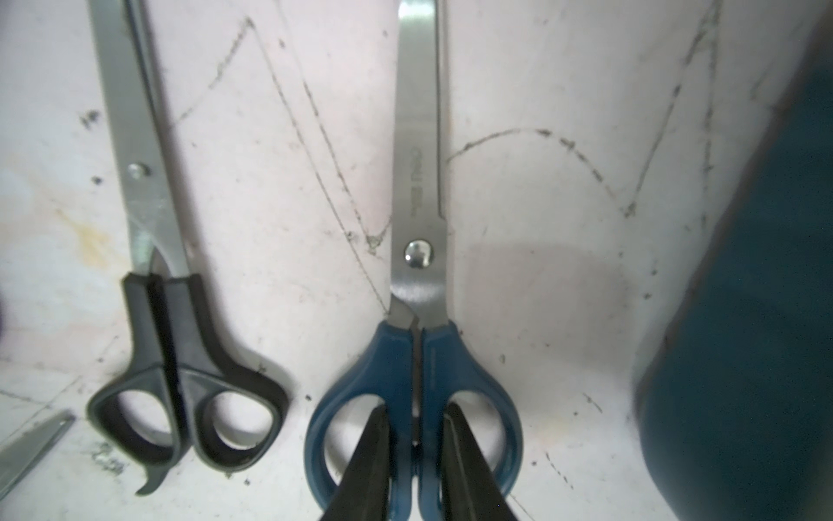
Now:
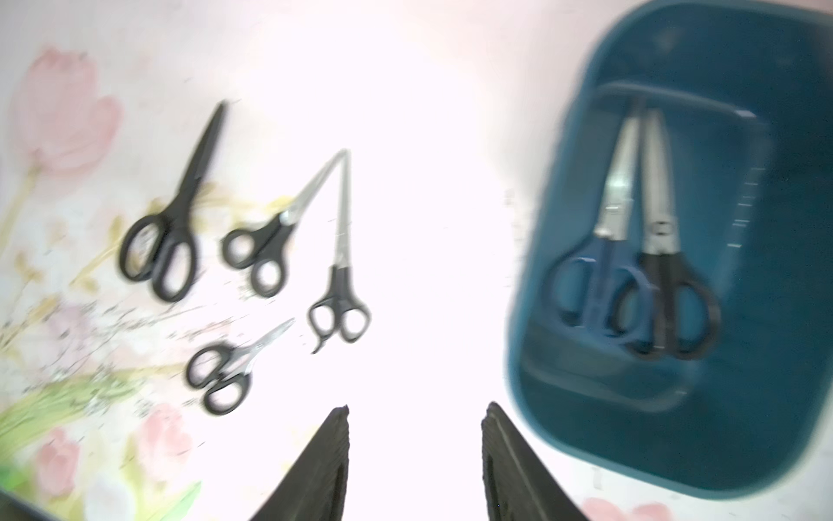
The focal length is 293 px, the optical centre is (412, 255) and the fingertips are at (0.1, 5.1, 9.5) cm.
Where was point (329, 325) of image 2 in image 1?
[165, 435]
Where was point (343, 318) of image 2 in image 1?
[203, 413]
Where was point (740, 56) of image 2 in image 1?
out of view
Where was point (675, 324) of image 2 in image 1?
out of view
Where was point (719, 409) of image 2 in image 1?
out of view
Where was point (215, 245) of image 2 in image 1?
out of view
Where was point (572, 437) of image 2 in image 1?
out of view
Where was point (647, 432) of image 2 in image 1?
out of view
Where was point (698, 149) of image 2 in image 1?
out of view
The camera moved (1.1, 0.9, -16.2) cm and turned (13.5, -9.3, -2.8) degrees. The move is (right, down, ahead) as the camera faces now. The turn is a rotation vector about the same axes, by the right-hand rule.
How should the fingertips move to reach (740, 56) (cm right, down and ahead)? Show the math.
In image 1: out of view, so can't triangulate
Estimated depth ≈ 16.9 cm
Right of the camera ≈ 19.1 cm
Down from the camera ≈ -10.8 cm
Offset = (right, down, depth) − fingertips = (19.1, -10.8, 16.9) − (0.1, 5.1, 9.5) = (19.0, -15.9, 7.4) cm
Between the fingers? no
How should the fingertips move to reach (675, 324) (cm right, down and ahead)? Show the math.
In image 1: out of view, so can't triangulate
Estimated depth ≈ 20.9 cm
Right of the camera ≈ 18.9 cm
Down from the camera ≈ 4.6 cm
Offset = (right, down, depth) − fingertips = (18.9, 4.6, 20.9) − (0.1, 5.1, 9.5) = (18.8, -0.5, 11.4) cm
Between the fingers? no
